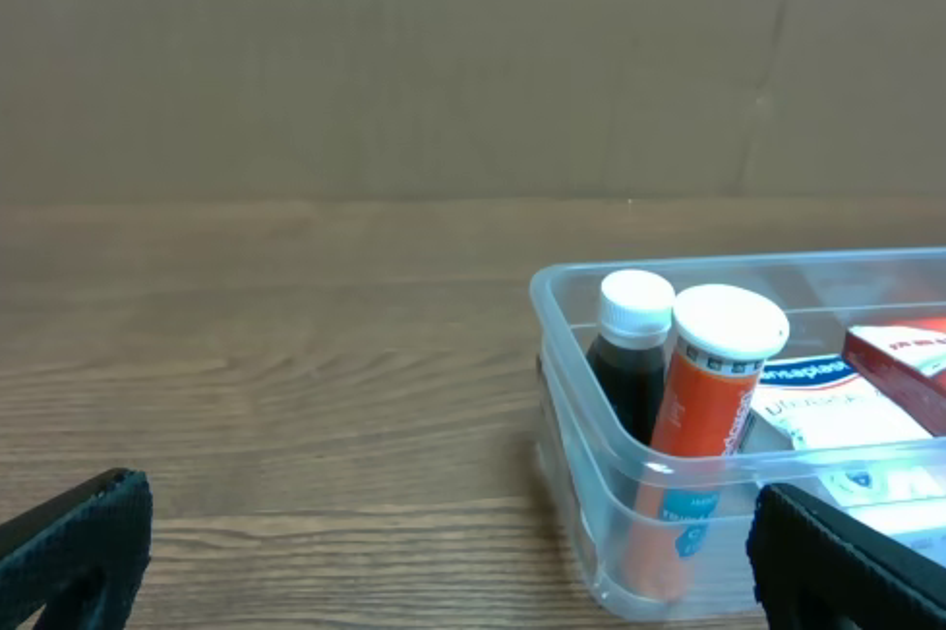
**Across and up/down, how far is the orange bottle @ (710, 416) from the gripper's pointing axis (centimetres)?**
The gripper should go 8.4 cm to the right and 5.3 cm down.

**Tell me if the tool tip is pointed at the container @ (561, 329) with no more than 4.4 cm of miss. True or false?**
false

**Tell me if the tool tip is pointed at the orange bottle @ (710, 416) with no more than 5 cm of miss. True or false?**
false

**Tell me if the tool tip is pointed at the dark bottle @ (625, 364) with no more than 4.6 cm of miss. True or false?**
false

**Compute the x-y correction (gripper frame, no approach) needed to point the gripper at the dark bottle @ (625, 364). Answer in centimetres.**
To line the gripper up with the dark bottle @ (625, 364) in its own frame, it should move 7.2 cm to the right and 6.9 cm down.

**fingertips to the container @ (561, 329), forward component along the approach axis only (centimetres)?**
Estimated 15.1 cm.

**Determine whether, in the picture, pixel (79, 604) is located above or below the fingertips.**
Pixel (79, 604) appears below the fingertips in the picture.

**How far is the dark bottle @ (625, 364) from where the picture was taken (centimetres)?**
I'd estimate 25.4 cm.

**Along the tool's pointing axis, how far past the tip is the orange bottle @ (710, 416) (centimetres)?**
8.9 cm in the pointing direction.

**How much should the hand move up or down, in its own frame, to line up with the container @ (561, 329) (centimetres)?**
The TCP, moving up or down in the gripper's own frame to center on the container @ (561, 329), needs to go 5.7 cm down.

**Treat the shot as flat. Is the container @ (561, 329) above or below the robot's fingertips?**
The container @ (561, 329) appears above the robot's fingertips in the shot.

